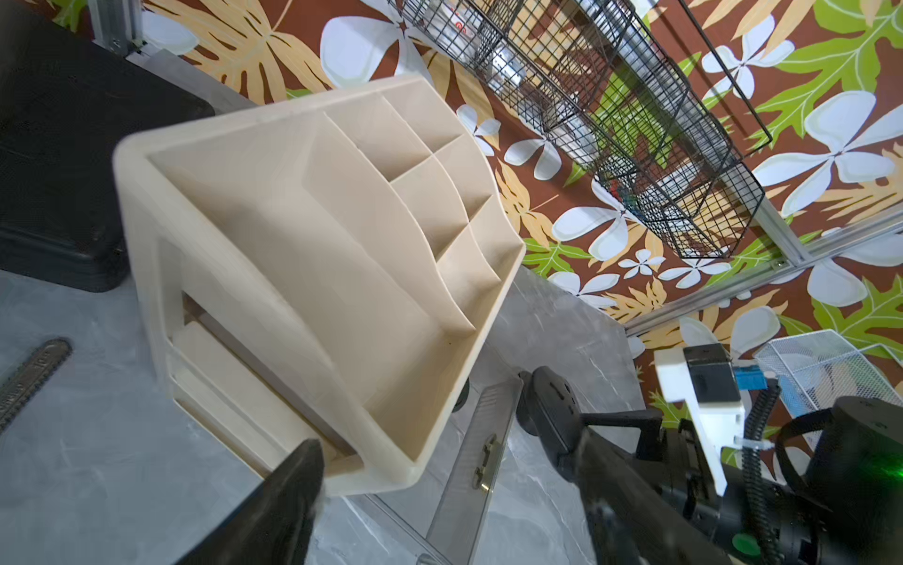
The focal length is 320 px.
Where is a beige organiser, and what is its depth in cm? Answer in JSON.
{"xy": [327, 248], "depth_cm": 19.4}
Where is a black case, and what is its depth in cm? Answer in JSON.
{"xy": [76, 97], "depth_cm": 30.1}
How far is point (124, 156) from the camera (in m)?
0.105
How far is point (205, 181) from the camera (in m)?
0.138
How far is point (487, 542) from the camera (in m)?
0.406
